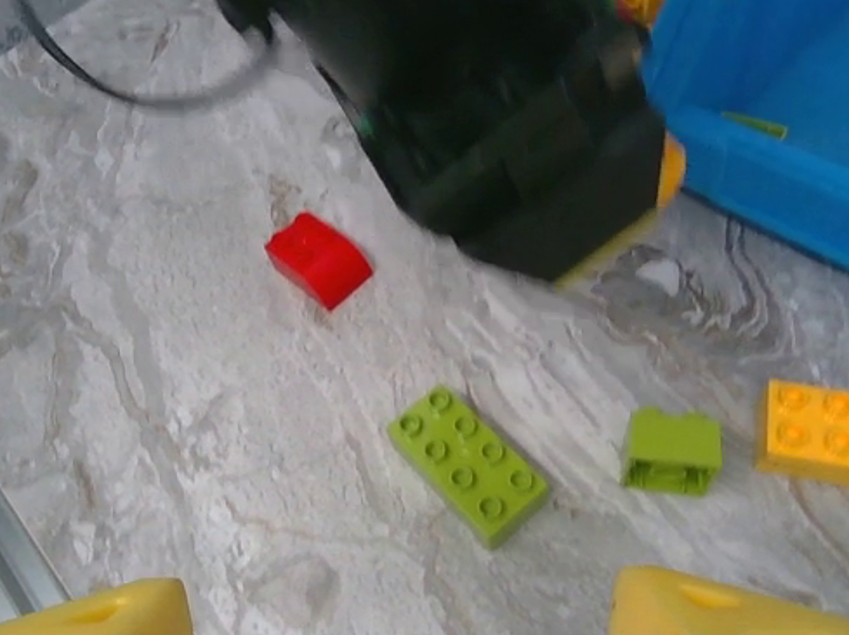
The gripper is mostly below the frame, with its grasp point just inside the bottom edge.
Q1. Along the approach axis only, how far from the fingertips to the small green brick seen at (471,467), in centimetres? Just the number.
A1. 15.4

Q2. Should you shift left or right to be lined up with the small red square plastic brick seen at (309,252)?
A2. left

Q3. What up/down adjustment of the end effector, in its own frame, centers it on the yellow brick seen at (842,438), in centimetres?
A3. 6.5 down

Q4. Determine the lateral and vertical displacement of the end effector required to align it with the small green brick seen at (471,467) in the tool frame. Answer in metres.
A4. 0.031 to the right, 0.086 down

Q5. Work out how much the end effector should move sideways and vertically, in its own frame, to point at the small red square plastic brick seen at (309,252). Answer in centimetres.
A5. 4.1 to the left, 3.1 down

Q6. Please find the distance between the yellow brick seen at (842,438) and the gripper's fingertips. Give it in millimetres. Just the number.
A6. 228

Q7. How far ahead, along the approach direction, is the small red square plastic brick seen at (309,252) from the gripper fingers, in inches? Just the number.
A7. 10.4

